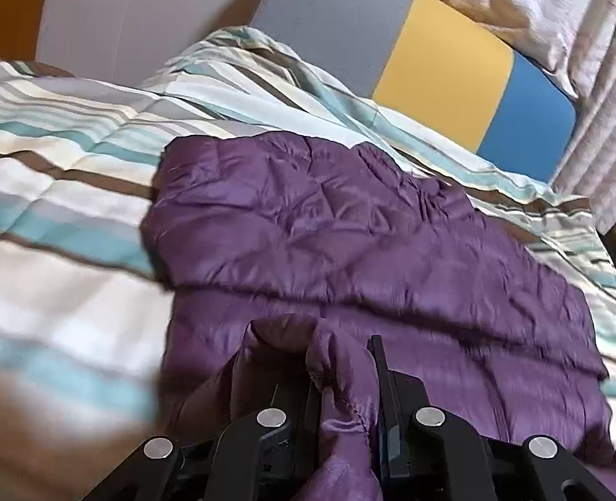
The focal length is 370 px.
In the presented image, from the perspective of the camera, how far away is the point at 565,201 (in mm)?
998

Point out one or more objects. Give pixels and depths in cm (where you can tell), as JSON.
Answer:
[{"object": "striped duvet", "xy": [10, 193]}, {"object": "purple quilted puffer jacket", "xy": [378, 252], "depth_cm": 28.8}]

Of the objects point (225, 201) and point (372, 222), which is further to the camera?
point (372, 222)

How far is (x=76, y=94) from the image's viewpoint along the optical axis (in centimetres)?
36.2

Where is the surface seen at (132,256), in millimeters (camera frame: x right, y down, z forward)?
(-126, 3, 242)

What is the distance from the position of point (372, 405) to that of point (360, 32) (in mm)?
990

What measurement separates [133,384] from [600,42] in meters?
1.57

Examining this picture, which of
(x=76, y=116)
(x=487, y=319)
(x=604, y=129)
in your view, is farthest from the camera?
(x=604, y=129)

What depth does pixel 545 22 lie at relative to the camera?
829mm

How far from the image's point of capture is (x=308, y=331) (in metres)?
0.11

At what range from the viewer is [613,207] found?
1292mm

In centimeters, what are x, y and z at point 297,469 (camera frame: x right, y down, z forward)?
(-0.3, 4.7, 6.9)

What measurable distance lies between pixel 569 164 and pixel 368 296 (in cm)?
139.5

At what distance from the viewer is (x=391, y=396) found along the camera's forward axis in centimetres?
8.6

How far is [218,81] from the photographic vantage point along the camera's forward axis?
0.57 metres

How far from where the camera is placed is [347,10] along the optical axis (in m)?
0.82

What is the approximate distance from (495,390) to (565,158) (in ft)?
4.34

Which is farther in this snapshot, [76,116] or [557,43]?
[557,43]
